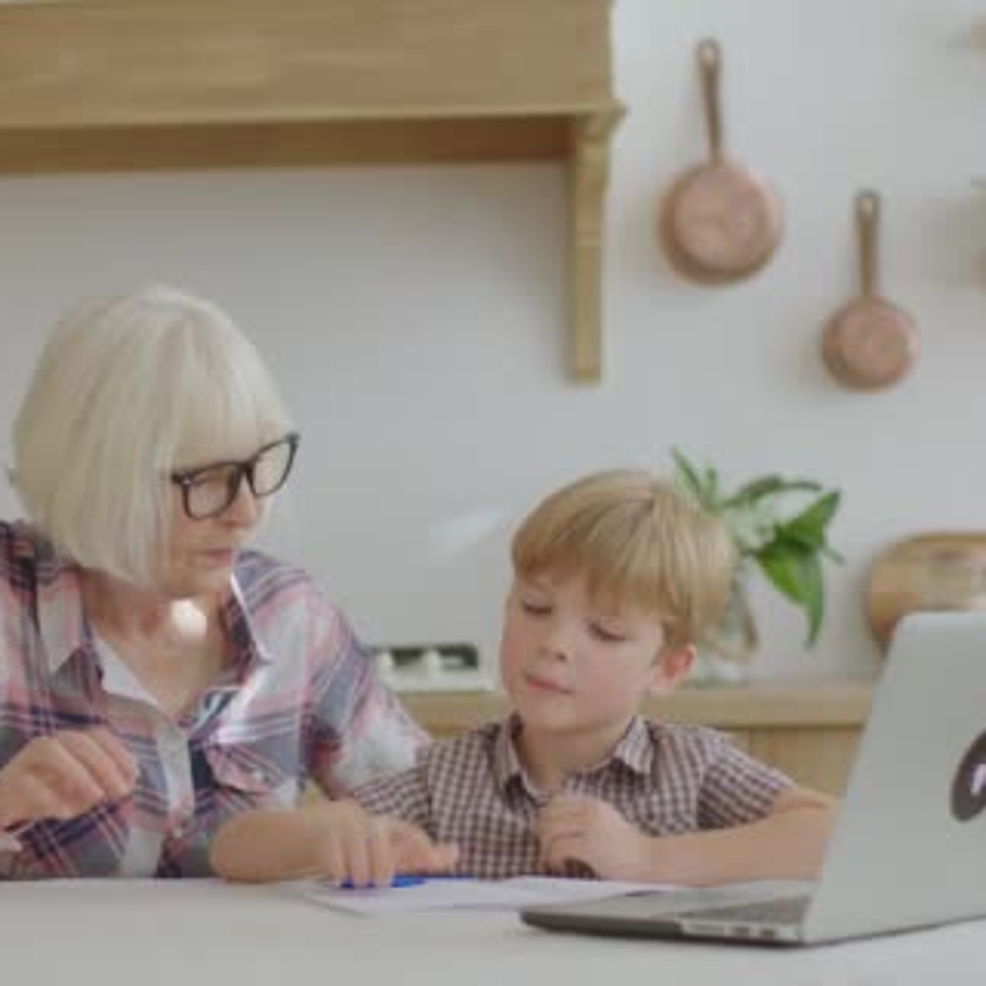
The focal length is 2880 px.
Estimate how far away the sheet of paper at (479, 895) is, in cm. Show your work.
Edge pixels: (310, 900), (662, 888)
Real span ~ 23.7 cm
Span in the image = sqrt((662 - 310)**2 + (900 - 888)**2) = 352 px
Depth = focal length * real span / span in the image = 2880 * 23.7 / 352 = 193.9 cm
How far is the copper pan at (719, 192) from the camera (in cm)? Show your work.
Edge pixels: (696, 47), (774, 256)
Real span ~ 30.0 cm
Span in the image = sqrt((774 - 696)**2 + (256 - 47)**2) = 223 px
Depth = focal length * real span / span in the image = 2880 * 30.0 / 223 = 387.4 cm
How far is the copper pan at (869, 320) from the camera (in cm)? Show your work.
Edge pixels: (880, 195), (836, 382)
Real span ~ 25.8 cm
Span in the image = sqrt((880 - 836)**2 + (382 - 195)**2) = 192 px
Depth = focal length * real span / span in the image = 2880 * 25.8 / 192 = 387.0 cm
